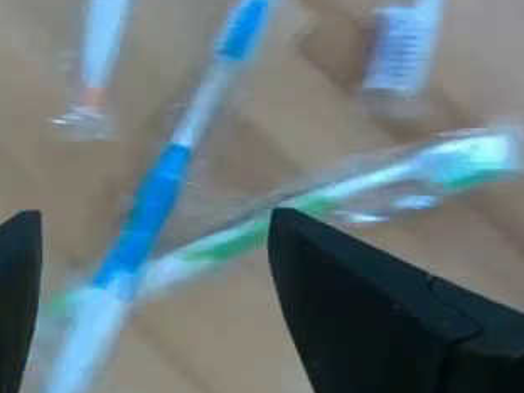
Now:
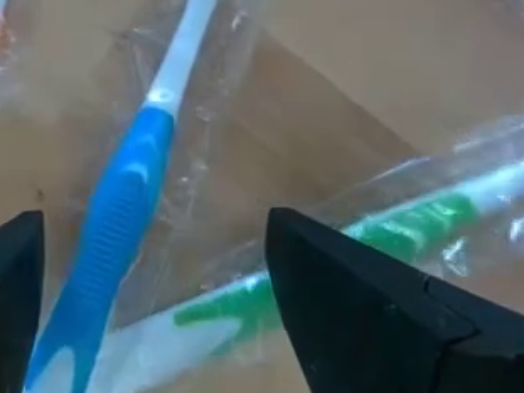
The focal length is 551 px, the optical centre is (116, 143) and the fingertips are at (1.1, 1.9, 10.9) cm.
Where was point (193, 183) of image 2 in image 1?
[193, 184]
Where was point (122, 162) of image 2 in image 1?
[158, 172]
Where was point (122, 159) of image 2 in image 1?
[158, 171]
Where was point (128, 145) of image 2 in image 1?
[163, 164]
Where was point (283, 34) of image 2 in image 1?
[250, 112]
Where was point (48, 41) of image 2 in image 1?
[125, 103]
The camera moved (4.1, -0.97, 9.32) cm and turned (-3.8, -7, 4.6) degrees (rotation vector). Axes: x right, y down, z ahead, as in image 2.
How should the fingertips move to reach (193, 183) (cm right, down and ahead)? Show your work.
In image 1: (193, 184)
Lens distortion: small
Without the rotation = (193, 184) rotated by (3.8, 7, -4.6) degrees = (265, 139)
Parallax in x = 265 − 193 = 72 px
Pixels from centre = 265 − 116 = 149 px
Depth = (focal length × move right − pixels from centre × move ahead) ÷ parallax = (551 × 4.1 − 149 × 9.32) ÷ 72 = (2259.1 − 1388.68) ÷ 72 = 870.42 ÷ 72 = 12.1 cm
Right of the camera = (x − centre x) × depth ÷ focal length = (193 − 116) × 12.1 ÷ 551 = 1.7 cm
Down from the camera = (y − centre y) × depth ÷ focal length = (183 − 143) × 12.1 ÷ 551 = 0.9 cm
Offset = (right, down, depth) − fingertips = (1.7, 0.9, 12.1) − (1.1, 1.9, 10.9) = (0.6, -1.0, 1.2) cm
Would closing now pinch that exact spot? maybe
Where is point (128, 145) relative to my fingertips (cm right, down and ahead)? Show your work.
In image 1: (163, 164)
Lens distortion: small
Without the rotation = (163, 164) rotated by (3.8, 7, -4.6) degrees = (232, 121)
Parallax in x = 232 − 128 = 104 px
Pixels from centre = 232 − 116 = 116 px
Depth = (focal length × move right − pixels from centre × move ahead) ÷ parallax = (551 × 4.1 − 116 × 9.32) ÷ 104 = (2259.1 − 1081.12) ÷ 104 = 1177.98 ÷ 104 = 11.3 cm
Right of the camera = (x − centre x) × depth ÷ focal length = (128 − 116) × 11.3 ÷ 551 = 0.2 cm
Down from the camera = (y − centre y) × depth ÷ focal length = (145 − 143) × 11.3 ÷ 551 = 0.0 cm
Offset = (right, down, depth) − fingertips = (0.2, 0.0, 11.3) − (1.1, 1.9, 10.9) = (-0.9, -1.9, 0.4) cm
Would closing now pinch that exact spot? maybe
